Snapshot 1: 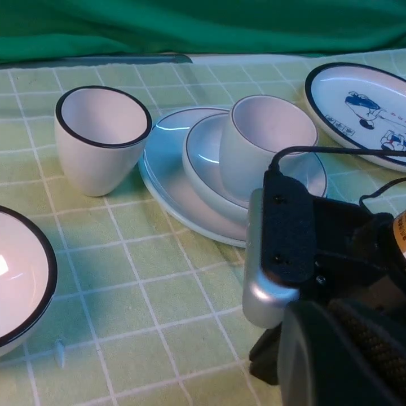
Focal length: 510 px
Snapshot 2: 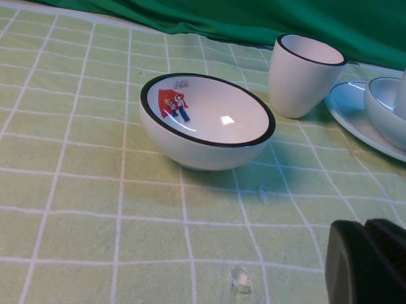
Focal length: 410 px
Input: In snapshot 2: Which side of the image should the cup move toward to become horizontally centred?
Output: left
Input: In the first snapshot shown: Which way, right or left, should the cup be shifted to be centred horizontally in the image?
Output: right
